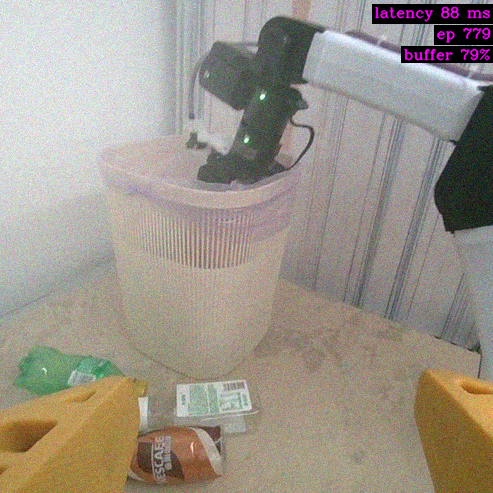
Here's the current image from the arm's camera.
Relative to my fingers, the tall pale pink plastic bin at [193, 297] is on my left.
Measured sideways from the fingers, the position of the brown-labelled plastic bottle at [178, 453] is 10 cm to the left.
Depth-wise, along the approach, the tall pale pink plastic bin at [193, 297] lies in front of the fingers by 36 cm.
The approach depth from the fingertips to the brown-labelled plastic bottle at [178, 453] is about 21 cm.
